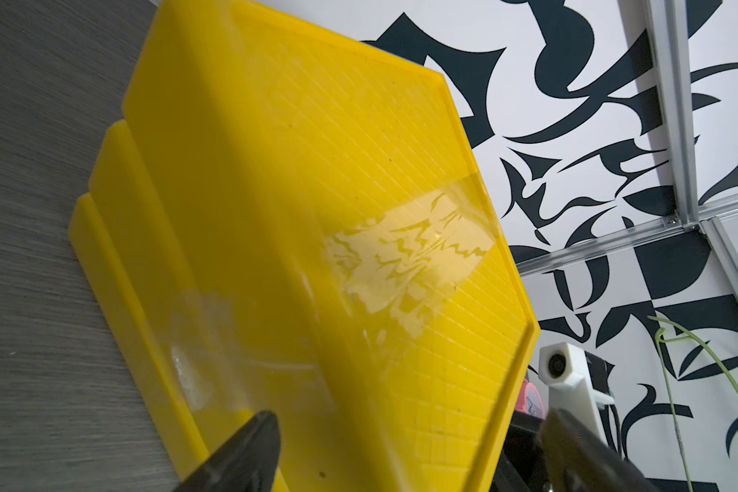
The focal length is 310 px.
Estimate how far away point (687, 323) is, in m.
0.663
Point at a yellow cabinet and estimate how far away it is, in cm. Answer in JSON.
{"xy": [338, 176], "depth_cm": 12.4}
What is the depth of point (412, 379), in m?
0.123
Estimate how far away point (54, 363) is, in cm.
19.9
